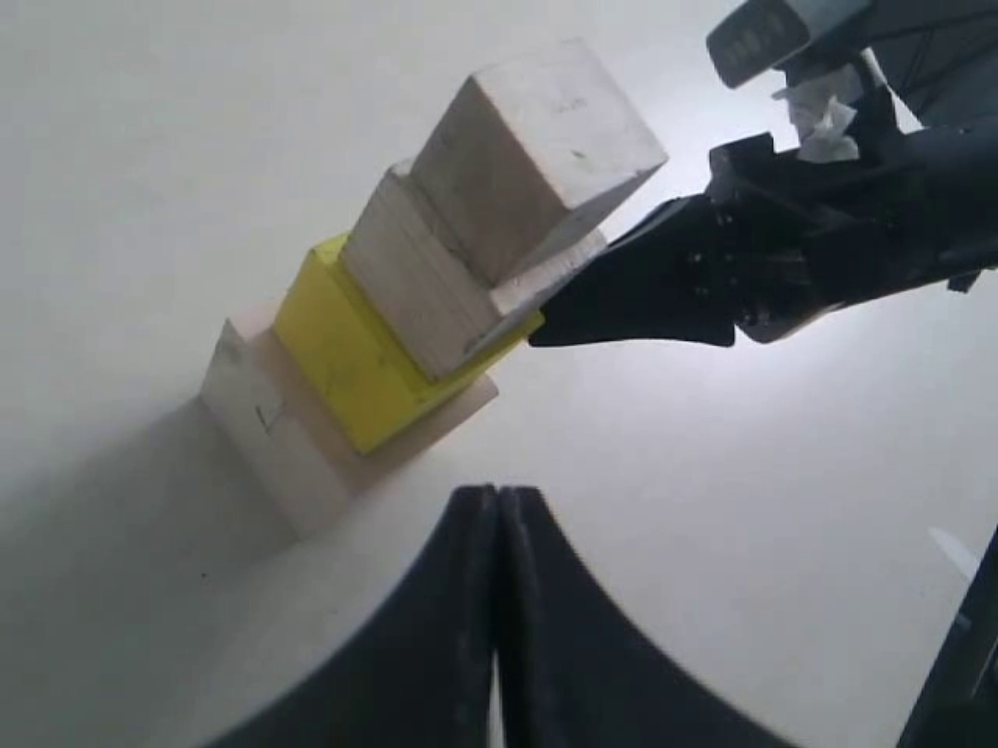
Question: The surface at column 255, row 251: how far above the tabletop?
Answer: 0.0 centimeters

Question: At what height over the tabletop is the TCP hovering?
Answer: 23.2 centimeters

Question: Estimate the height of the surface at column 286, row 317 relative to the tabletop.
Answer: 9.6 centimeters

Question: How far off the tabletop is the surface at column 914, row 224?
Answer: 21.7 centimeters

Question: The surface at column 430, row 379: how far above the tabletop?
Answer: 14.1 centimeters

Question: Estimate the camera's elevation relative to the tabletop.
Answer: 34.0 centimeters

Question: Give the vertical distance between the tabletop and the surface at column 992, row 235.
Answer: 22.7 centimeters

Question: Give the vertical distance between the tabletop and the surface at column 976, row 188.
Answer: 23.1 centimeters

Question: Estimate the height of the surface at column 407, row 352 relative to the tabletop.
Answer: 14.0 centimeters

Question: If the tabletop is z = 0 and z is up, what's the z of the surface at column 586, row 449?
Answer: 0.0 centimeters

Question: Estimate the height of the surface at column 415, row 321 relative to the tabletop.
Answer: 15.5 centimeters

